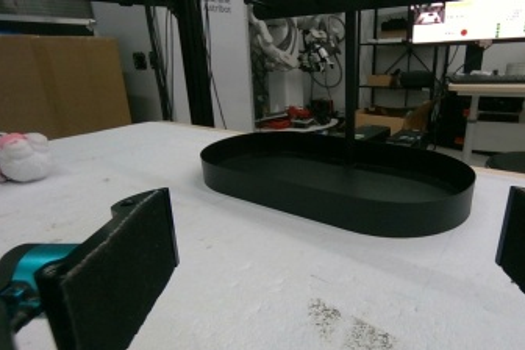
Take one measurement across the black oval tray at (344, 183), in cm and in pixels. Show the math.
Real span ≈ 25.4 cm
Edges: (202, 164), (471, 202)
Apparent span = sqrt((471 - 202)^2 + (202 - 164)^2) = 272 px
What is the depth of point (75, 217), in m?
0.31
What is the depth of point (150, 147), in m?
0.54
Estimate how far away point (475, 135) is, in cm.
171.6
